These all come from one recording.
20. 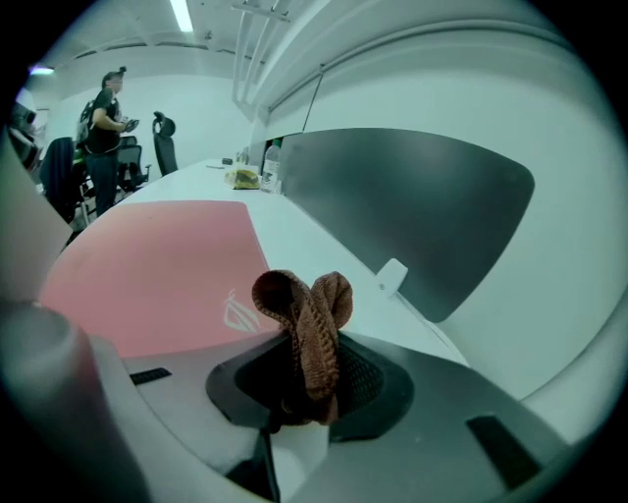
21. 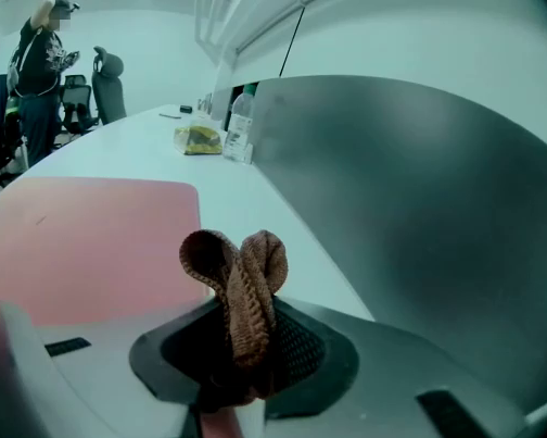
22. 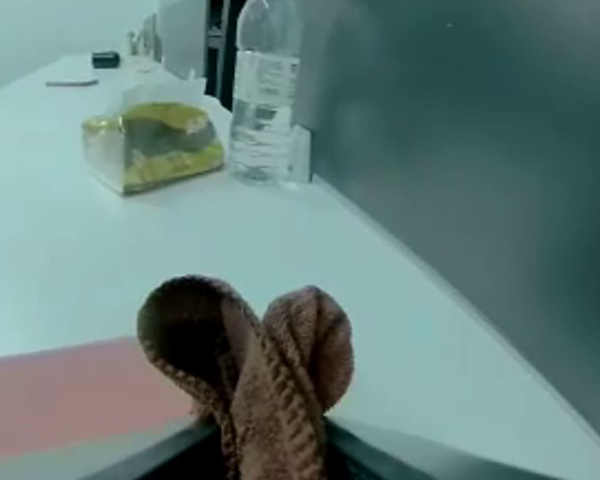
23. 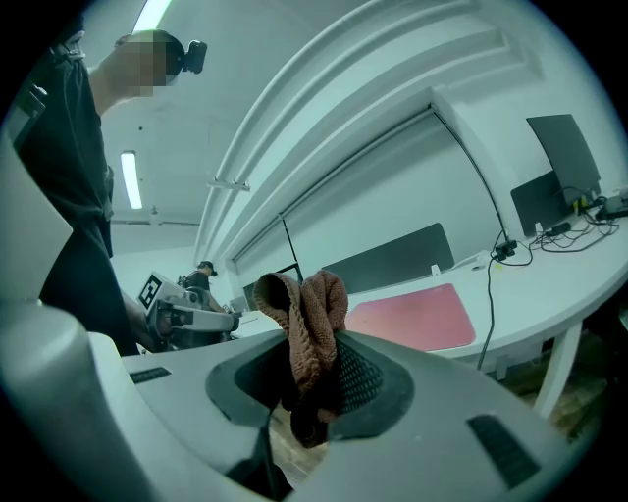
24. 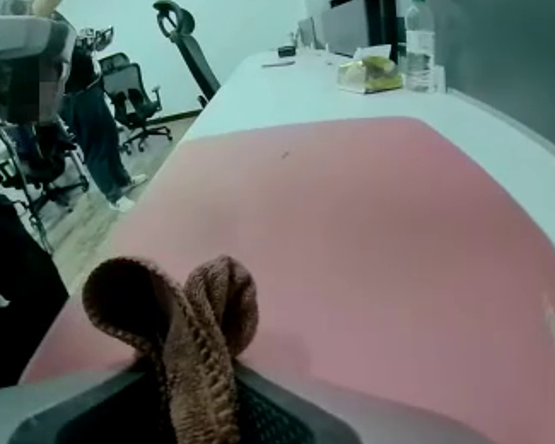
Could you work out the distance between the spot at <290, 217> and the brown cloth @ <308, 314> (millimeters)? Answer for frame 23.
1666 mm
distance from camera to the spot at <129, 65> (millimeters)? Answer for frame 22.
1290 mm
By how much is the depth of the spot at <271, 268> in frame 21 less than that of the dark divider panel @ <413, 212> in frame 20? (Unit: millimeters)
74 mm
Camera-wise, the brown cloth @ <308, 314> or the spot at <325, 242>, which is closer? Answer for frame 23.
the brown cloth @ <308, 314>
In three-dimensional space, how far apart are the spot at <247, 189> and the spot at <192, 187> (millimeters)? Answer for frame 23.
1762 mm
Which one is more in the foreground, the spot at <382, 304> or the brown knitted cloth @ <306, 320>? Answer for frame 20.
the brown knitted cloth @ <306, 320>
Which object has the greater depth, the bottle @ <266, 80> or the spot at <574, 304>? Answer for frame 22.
the bottle @ <266, 80>
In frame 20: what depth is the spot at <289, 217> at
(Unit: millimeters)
394 mm
